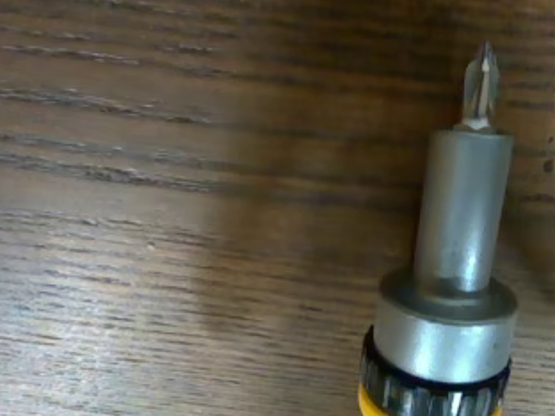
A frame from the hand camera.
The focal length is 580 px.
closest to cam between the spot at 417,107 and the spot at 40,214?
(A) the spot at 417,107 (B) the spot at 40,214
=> A
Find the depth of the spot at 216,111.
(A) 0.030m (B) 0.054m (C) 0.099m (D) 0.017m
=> C
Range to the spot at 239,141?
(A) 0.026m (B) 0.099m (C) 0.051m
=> B
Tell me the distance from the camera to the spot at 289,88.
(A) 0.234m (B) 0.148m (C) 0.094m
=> C
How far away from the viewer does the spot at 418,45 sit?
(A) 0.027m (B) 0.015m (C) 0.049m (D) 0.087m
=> D
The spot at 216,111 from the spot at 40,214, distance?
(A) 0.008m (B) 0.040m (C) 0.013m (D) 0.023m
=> B
